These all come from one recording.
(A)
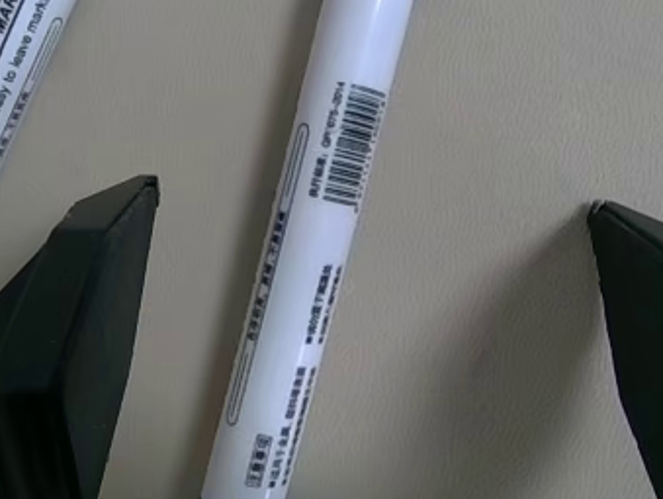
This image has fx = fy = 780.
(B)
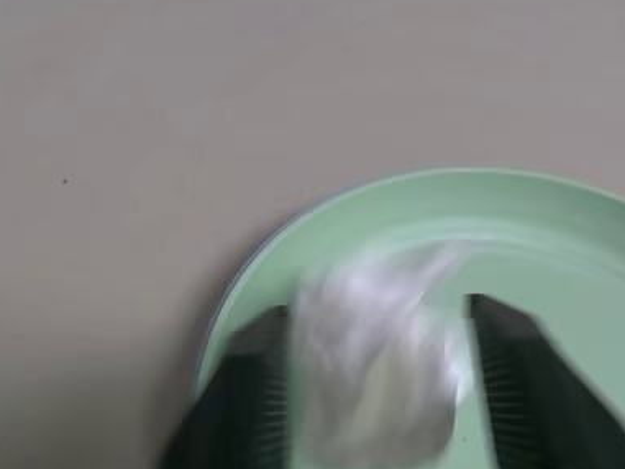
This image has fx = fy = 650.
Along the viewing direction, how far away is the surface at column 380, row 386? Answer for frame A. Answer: roughly 5.7 in
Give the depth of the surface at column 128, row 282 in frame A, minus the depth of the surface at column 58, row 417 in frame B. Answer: -2.9 in
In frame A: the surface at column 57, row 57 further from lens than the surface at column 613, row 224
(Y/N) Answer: Y
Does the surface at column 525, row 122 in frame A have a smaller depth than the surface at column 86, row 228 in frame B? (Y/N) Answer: Y
